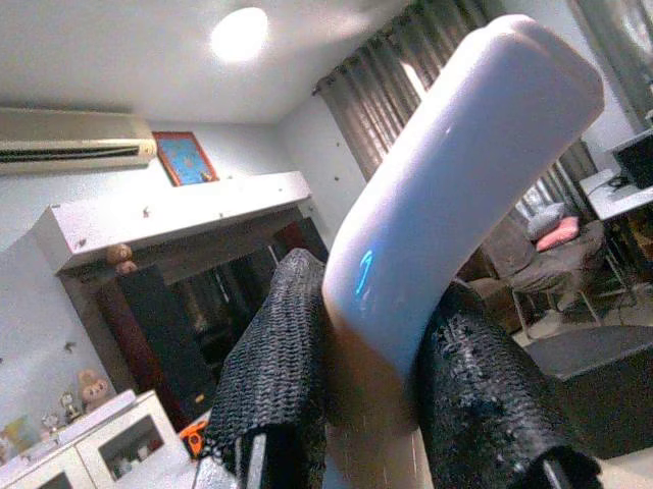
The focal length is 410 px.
What distance is the point at x=280, y=306 from the camera at? [metres] No need to be exact. Use a full sentence. The depth of the point at x=280, y=306 is 0.07m.
Tell me the distance from the viewpoint to the point at x=263, y=341. [metres] No need to be exact. Use a full sentence. The z-distance from the camera to the point at x=263, y=341 is 0.06m.
Quick one: depth of the point at x=301, y=279? [metres] No need to be exact. Use a full sentence. From the lens, the point at x=301, y=279 is about 0.08m away.
Need depth of the point at x=466, y=111 from the camera. [metres] No need to be exact. Use a full sentence. The depth at the point at x=466, y=111 is 0.07m.
Work out how far the point at x=274, y=332 is from the camera's viewpoint. [metres] No need to be exact. Use a full sentence. In this image, the depth of the point at x=274, y=332 is roughly 0.06m.
Depth reading at the point at x=447, y=115? [metres] No need to be exact. Use a full sentence. From where the picture was taken, the point at x=447, y=115 is about 0.07m away.
distance from the point at x=447, y=115 to the point at x=414, y=393? [metres] No need to be exact. Use a full sentence. Measured point to point, the point at x=447, y=115 and the point at x=414, y=393 are 0.05m apart.
depth from camera for the point at x=414, y=393
[metres] No need to be exact. Use a full sentence. Seen from the camera, the point at x=414, y=393 lies at a depth of 0.07m.
